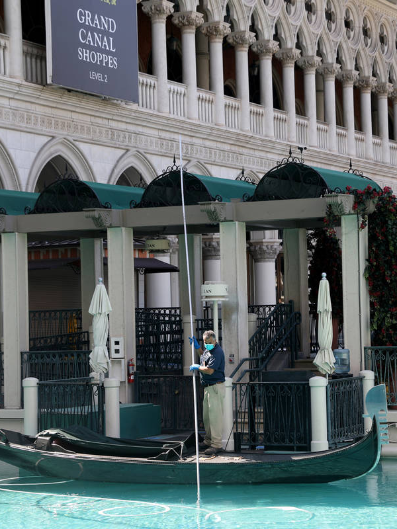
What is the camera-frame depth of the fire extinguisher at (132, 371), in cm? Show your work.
Edges: (131, 358), (131, 383)
True size across the line of sight ~ 33.2 cm
Size in the image = 383 - 358 = 25 px
Focal length ~ 1050 px
Distance = focal length * true size / size in the image = 1050 * 33.2 / 25 = 1394.4 cm
